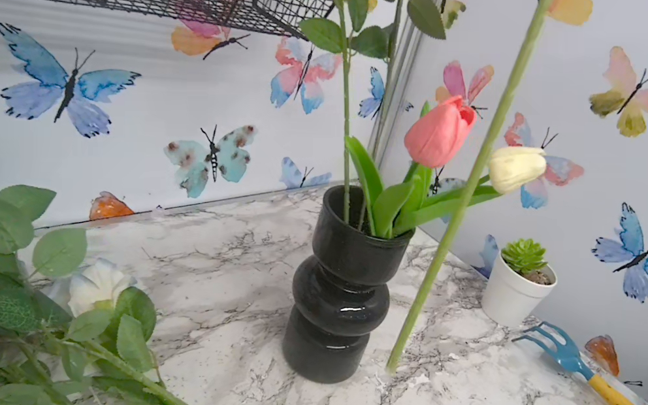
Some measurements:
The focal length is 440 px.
Give the depth of the surface at [608, 202] relative to the camera. Measure in cm. Say it as you would aloud. Sixty-six centimetres
The surface at [390, 338] vs the surface at [247, 55]: is the first one nearer the camera? Answer yes or no. Yes
Let me know whether the surface at [556, 200] is farther from the camera than 120 centimetres. Answer yes or no. No
